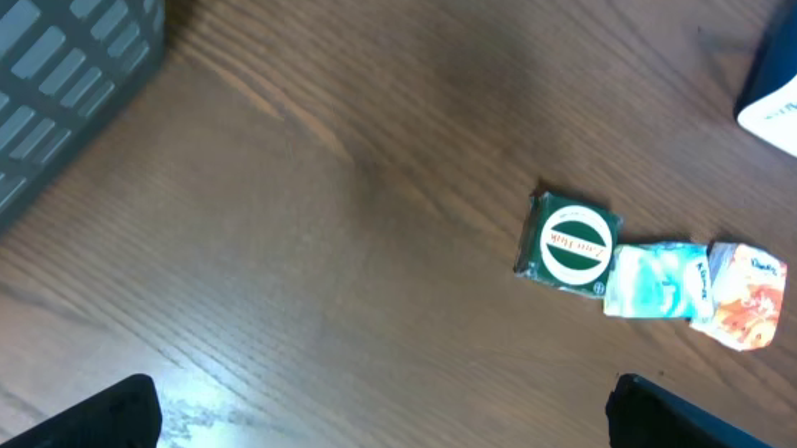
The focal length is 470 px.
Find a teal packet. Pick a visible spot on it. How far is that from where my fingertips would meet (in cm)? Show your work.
Where the fingertips would meet: at (375, 403), depth ≈ 9.5 cm
Teal packet: at (658, 285), depth ≈ 33.3 cm
Forward = object depth − fingertip depth = 33.3 − 9.5 = 23.8 cm
Right of the fingertips ≈ 20.1 cm
Down from the fingertips ≈ 0.0 cm
Straight-line distance = √(forward² + right² + down²) = √(23.8² + 20.1² + 0.0²) = 31.2 cm
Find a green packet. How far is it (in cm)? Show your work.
Pixel: (572, 229)
Edges: (523, 233), (610, 255)
Size in pixels = √((610 − 523)² + (255 − 233)²) = 90 px
Actual size ≈ 6.4 cm
Depth = focal length × actual size ÷ size in pixels = 470 × 6.4 ÷ 90 = 33.4 cm
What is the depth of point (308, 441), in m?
0.318
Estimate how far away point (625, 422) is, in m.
0.090
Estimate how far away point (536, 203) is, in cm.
34.6
